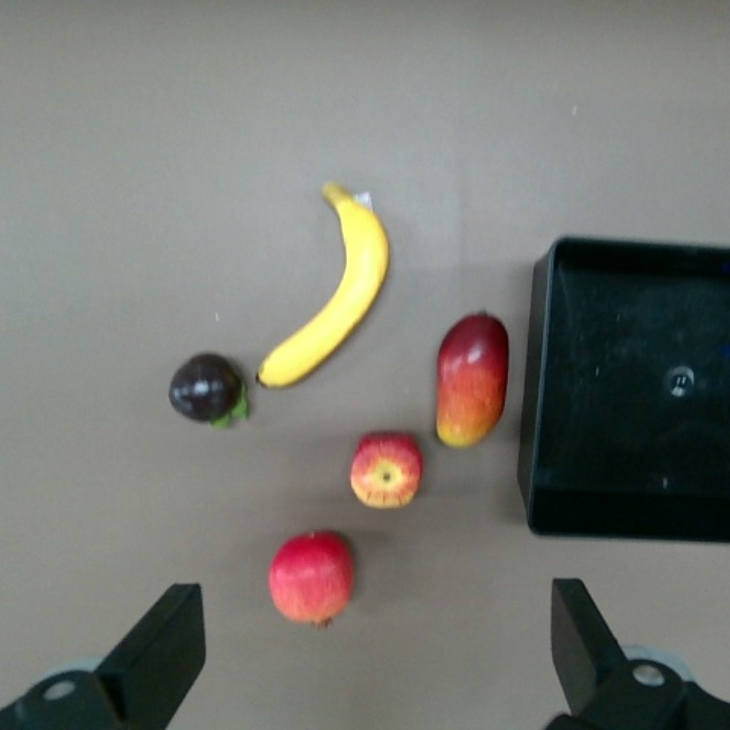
Operator: Check whether the width of the plain red round fruit at pixel (311, 577) is under 5.8 in.
Robot: yes
Operator: Could you tell me the width of the apple at pixel (388, 463)?
Robot: 2.4 in
Operator: i need the depth for the apple at pixel (388, 463)
Robot: 19.9 in
